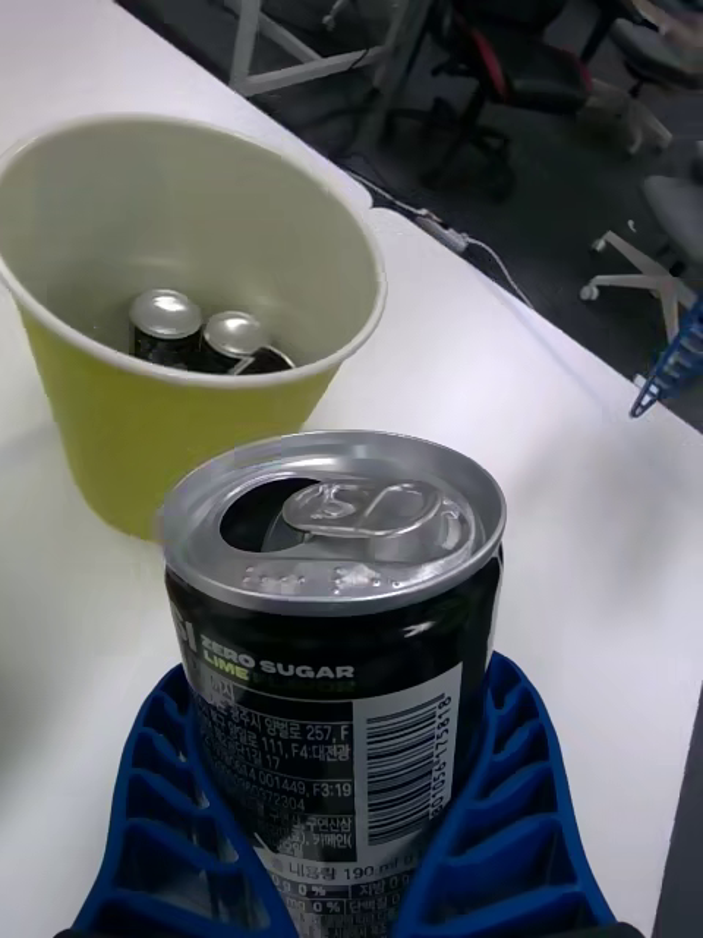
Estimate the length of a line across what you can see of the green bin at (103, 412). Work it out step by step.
Real size ≈ 20.2 cm
Edge pixels: (34, 358), (372, 236)
Apparent size = √((372 - 34)² + (358 - 236)²) = 359 px
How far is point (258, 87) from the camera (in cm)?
226.3
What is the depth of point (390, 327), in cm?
65.8
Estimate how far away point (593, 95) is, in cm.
323.3
